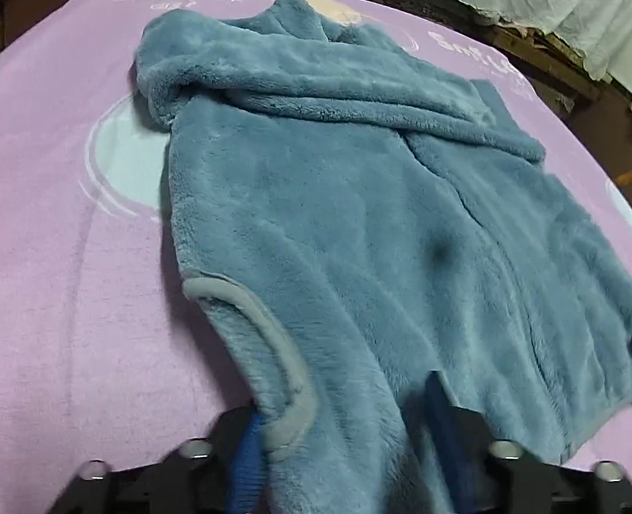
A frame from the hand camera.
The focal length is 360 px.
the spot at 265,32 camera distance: 28.0cm.
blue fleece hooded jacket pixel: 351,219
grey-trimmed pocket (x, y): 286,359
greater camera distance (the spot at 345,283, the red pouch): No red pouch visible.
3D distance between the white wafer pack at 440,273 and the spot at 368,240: Not in frame.
